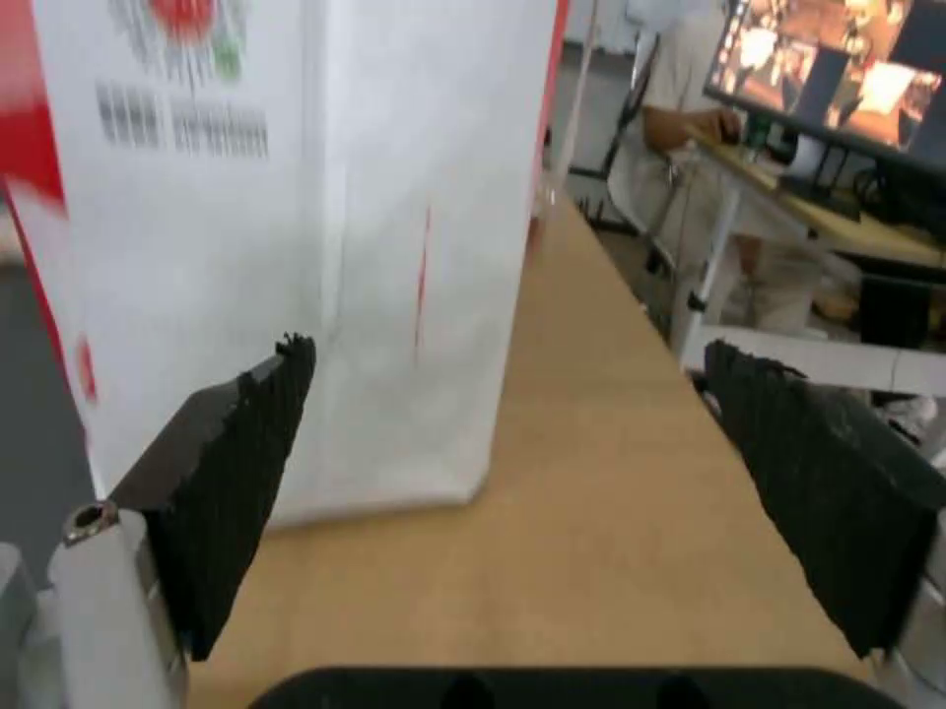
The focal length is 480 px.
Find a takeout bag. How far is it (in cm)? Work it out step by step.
Location: (296, 247)
Opposite edges: (33, 262), (521, 262)
Span in the image = 521 − 33 = 488 px
Real span ≈ 20.8 cm
Distance from the camera = focal length × real span / span in the image = 480 × 20.8 / 488 = 20.5 cm
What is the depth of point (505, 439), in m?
0.347
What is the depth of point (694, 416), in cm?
40.9
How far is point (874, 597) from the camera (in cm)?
7.9
